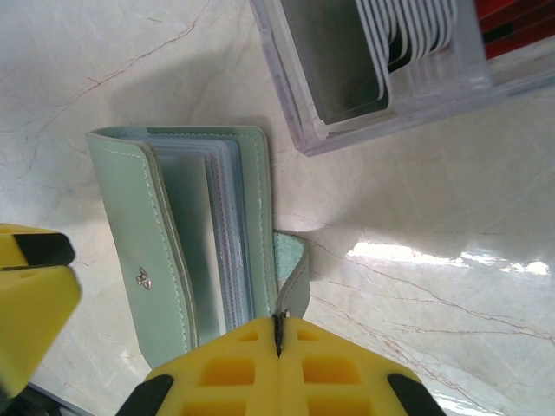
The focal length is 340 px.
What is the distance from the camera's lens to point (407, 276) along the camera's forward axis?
118mm

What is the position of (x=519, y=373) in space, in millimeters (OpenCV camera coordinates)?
(81, 54, 111)

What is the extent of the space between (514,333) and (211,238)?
10.2cm

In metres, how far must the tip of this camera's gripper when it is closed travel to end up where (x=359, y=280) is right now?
0.05

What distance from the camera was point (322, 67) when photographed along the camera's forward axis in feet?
0.35

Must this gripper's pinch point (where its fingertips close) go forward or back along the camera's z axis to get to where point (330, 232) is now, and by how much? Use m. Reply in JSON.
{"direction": "forward", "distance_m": 0.033}

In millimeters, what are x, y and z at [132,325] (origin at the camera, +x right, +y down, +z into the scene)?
(-88, 73, 212)

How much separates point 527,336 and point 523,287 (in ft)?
0.06

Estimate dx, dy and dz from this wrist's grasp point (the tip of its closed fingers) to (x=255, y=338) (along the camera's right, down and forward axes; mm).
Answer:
(-6, -5, -13)

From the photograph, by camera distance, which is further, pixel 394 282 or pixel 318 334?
pixel 394 282

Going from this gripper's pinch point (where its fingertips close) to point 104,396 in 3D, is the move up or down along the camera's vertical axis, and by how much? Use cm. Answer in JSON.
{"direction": "down", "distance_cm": 11.4}

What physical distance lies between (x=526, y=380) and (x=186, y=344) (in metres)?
0.11

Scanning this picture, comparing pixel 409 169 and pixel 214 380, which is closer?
pixel 214 380

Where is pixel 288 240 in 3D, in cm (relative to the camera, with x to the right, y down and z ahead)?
(0.6, 1.2, 13.3)

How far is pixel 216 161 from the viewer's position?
104 mm

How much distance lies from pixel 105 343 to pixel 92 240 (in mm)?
85

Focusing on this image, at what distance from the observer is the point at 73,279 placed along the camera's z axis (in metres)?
0.13

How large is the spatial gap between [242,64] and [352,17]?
0.04 metres

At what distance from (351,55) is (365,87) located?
0.01m

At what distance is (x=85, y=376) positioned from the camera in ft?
0.89

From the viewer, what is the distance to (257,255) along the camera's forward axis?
129 mm

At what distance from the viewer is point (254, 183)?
12.6cm

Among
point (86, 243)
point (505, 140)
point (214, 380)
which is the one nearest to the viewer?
point (214, 380)

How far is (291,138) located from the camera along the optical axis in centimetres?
11.9

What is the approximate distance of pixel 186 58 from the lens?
12.8 centimetres

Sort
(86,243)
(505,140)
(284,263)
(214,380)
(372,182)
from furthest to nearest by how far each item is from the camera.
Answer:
(86,243), (284,263), (372,182), (505,140), (214,380)

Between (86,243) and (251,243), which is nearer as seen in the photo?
(251,243)
